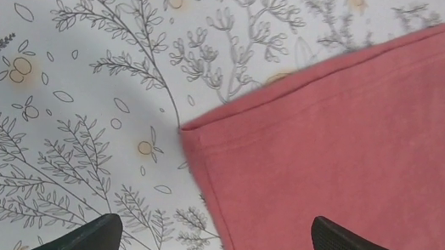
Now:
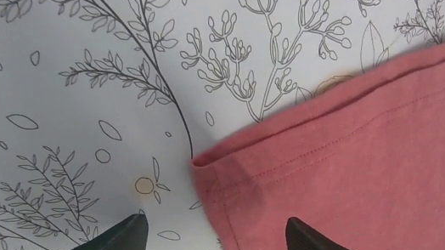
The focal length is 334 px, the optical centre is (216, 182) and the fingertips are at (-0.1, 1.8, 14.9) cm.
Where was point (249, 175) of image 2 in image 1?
[223, 141]
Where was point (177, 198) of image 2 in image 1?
[169, 159]
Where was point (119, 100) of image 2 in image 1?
[128, 84]
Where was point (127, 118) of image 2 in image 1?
[133, 97]
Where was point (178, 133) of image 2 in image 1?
[169, 109]
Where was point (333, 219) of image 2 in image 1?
[290, 183]
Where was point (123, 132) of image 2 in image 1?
[130, 107]
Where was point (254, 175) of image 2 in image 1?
[226, 141]
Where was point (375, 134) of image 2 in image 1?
[315, 117]
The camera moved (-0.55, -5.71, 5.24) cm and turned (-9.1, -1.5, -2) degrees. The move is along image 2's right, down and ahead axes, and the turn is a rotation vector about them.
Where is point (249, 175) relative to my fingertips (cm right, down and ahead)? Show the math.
Same point in image 1: (223, 141)
Lens distortion: small
With the camera's turn undone = (223, 141) rotated by (9.1, 1.5, 2) degrees = (235, 86)
Disparity in y = 86 - 175 = -89 px
Pixels from centre = 86 - 182 = -96 px
Depth = (focal length * move down - pixels from centre * move ahead) / disparity = (334 * (-5.71) - (-96) * 5.24) / (-89) = (-1907.14 - (-503.04)) / (-89) = -1404.1 / (-89) = 15.8 cm
Right of the camera = (x - centre x) * depth / focal length = (249 - 216) * 15.8 / 334 = 1.6 cm
Down from the camera = (y - centre y) * depth / focal length = (175 - 182) * 15.8 / 334 = -0.3 cm
From the fingertips = (right, down, depth) - fingertips = (1.6, -0.3, 15.8) - (-0.1, 1.8, 14.9) = (1.7, -2.1, 0.9) cm
Between the fingers? no
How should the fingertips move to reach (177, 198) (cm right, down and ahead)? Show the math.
Same point in image 1: (169, 159)
Lens distortion: small
With the camera's turn undone = (169, 159) rotated by (9.1, 1.5, 2) degrees = (179, 103)
Disparity in y = 103 - 198 = -95 px
Pixels from centre = 103 - 182 = -79 px
Depth = (focal length * move down - pixels from centre * move ahead) / disparity = (334 * (-5.71) - (-79) * 5.24) / (-95) = (-1907.14 - (-413.96)) / (-95) = -1493.18 / (-95) = 15.7 cm
Right of the camera = (x - centre x) * depth / focal length = (177 - 216) * 15.7 / 334 = -1.8 cm
Down from the camera = (y - centre y) * depth / focal length = (198 - 182) * 15.7 / 334 = 0.8 cm
From the fingertips = (right, down, depth) - fingertips = (-1.8, 0.8, 15.7) - (-0.1, 1.8, 14.9) = (-1.7, -1.0, 0.8) cm
Between the fingers? maybe
